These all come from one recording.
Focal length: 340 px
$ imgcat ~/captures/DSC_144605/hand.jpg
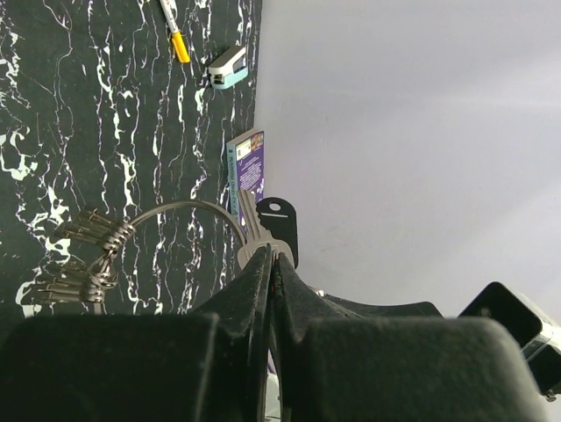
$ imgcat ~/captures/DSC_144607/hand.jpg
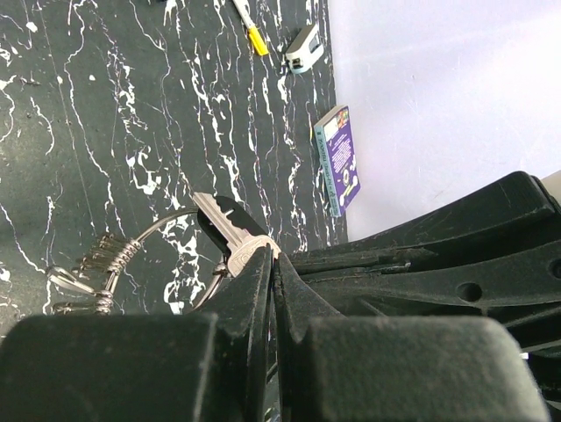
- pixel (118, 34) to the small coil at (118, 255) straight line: 21.2 cm
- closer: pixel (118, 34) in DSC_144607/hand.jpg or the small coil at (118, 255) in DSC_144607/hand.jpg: the small coil at (118, 255) in DSC_144607/hand.jpg
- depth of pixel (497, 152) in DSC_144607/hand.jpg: 66.0 cm
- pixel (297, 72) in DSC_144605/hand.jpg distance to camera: 74.9 cm
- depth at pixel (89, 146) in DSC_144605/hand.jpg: 35.3 cm
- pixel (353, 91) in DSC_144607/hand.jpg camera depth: 75.9 cm
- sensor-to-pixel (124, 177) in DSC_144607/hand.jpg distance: 30.4 cm
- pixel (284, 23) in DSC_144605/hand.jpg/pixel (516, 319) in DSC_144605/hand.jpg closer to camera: pixel (516, 319) in DSC_144605/hand.jpg
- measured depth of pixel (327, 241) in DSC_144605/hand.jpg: 79.9 cm
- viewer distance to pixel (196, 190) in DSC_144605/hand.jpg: 56.8 cm
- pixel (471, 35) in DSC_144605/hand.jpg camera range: 63.7 cm
